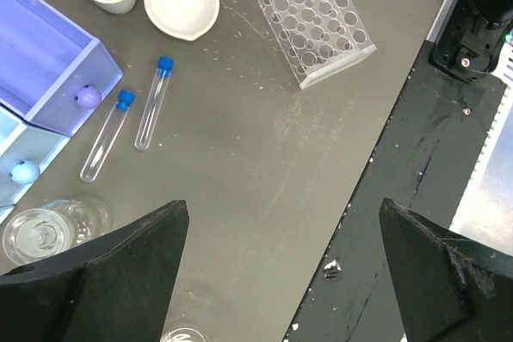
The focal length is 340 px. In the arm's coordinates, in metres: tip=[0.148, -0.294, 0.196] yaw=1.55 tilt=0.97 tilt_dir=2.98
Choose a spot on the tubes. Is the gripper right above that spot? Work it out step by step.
Tubes: at (153, 101)
Spot straight below the gripper: (248, 201)
Offset right in the picture ≈ -0.091 m
Offset up in the picture ≈ 0.094 m
Picture right, in the arm's axes = (cos(yaw), sin(yaw)) = (cos(1.55), sin(1.55)) = (0.021, 1.000)
Picture up, in the arm's axes = (-sin(yaw), cos(yaw)) = (-1.000, 0.021)
Move = offset right · picture right + offset up · picture up = -0.091 · (0.021, 1.000) + 0.094 · (-1.000, 0.021) = (-0.096, -0.089) m
Target = tip + move = (0.148, -0.294) + (-0.096, -0.089) = (0.052, -0.383) m
Distance to move = √((-0.096)² + (-0.089)²) = 0.131 m
Lined up (within 0.02 m)? 0.131 ≥ 0.02, so no
